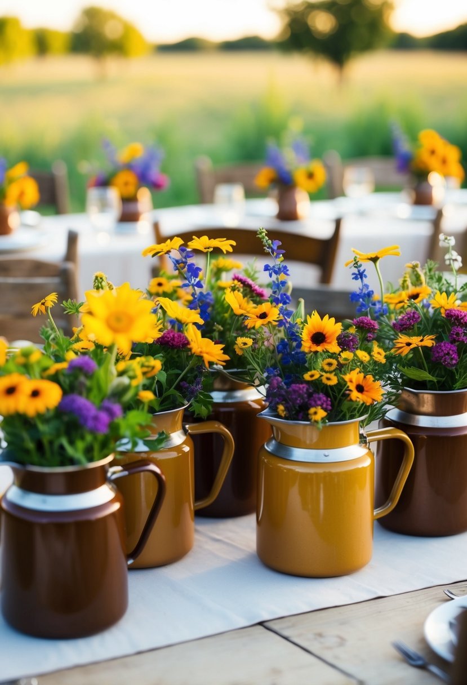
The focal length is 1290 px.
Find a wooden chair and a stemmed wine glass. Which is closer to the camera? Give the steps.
Wooden chair: pixel (254, 246), depth ≈ 277.5 cm
Stemmed wine glass: pixel (103, 208), depth ≈ 349.8 cm
Depths: 277.5 < 349.8
Answer: wooden chair
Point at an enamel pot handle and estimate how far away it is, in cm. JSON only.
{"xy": [156, 503], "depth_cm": 147.6}
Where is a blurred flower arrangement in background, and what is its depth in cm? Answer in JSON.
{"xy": [131, 169], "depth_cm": 351.4}
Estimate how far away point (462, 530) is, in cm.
161.9
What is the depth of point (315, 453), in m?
1.500
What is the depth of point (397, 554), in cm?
157.7
